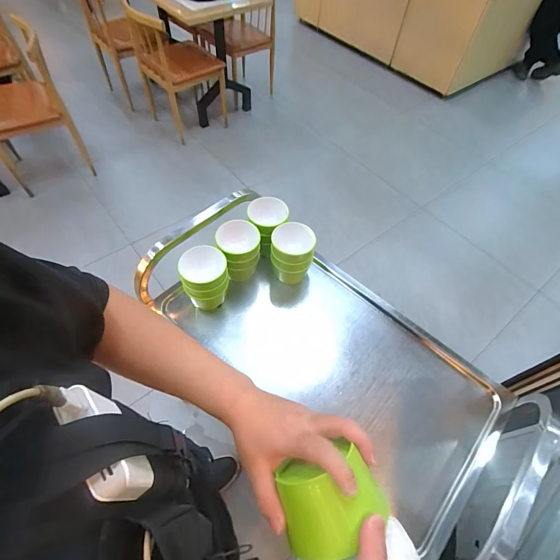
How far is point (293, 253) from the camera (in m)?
0.833
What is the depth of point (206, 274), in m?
0.790
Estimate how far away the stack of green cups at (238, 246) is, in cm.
89.1
